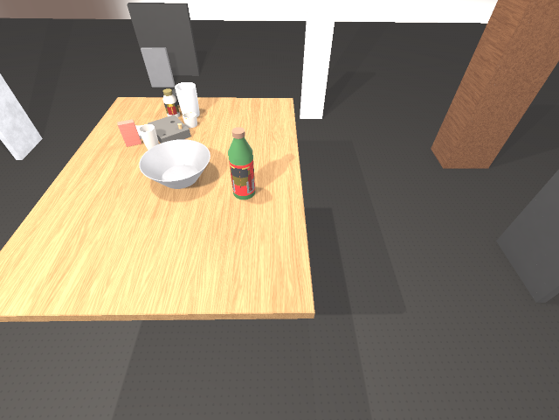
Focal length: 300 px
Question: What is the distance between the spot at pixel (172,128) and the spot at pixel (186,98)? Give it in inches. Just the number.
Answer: 5

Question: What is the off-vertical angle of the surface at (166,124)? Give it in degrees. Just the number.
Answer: 90

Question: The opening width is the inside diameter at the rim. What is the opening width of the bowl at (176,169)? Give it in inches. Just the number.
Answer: 7

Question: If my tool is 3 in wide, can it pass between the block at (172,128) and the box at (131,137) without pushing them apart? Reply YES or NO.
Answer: NO

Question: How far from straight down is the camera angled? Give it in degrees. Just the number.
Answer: 44

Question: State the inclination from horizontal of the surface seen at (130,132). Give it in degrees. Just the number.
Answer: 90

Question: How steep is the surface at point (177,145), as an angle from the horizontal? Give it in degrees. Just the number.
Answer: 57

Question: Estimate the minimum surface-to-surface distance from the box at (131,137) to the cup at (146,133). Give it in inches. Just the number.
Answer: 1

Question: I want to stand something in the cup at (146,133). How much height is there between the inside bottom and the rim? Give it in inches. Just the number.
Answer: 3

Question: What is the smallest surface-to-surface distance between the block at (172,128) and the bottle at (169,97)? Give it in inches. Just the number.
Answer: 1

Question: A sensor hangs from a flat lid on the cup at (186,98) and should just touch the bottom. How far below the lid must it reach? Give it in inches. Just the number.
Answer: 4

